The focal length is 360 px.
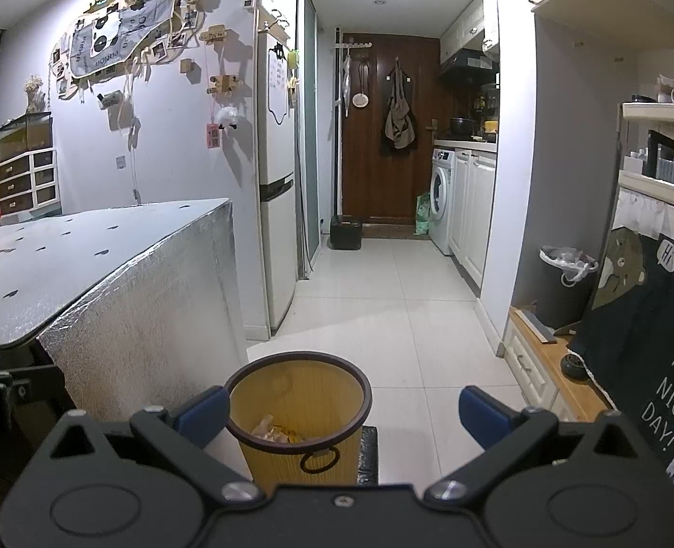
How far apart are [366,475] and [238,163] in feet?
3.932

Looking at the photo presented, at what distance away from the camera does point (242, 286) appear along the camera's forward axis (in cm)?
155.6

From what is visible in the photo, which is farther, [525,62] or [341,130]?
[341,130]

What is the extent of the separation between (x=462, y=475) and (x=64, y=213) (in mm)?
2078

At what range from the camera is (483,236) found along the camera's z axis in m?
1.852

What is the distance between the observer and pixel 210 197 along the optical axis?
4.622ft

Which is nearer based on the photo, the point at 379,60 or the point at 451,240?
the point at 451,240

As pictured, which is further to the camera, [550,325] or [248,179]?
[248,179]

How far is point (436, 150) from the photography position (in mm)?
2893

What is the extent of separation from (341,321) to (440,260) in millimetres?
1220

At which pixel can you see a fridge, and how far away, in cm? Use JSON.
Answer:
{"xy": [275, 237], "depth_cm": 161.2}

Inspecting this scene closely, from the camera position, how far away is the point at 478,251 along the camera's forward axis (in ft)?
6.424

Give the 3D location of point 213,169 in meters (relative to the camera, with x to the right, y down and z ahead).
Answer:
(-0.506, -0.436, 1.363)

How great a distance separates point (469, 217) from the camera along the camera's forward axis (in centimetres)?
211.0

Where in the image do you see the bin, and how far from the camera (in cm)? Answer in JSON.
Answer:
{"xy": [299, 419], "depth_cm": 69.1}

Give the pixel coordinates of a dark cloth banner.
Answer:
(664, 352)

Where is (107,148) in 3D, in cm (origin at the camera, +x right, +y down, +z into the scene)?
(-107.2, -61.0, 134.6)

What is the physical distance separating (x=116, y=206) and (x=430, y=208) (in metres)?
2.560

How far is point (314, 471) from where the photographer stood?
1.528ft

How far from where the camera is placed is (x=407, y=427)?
1.115 meters
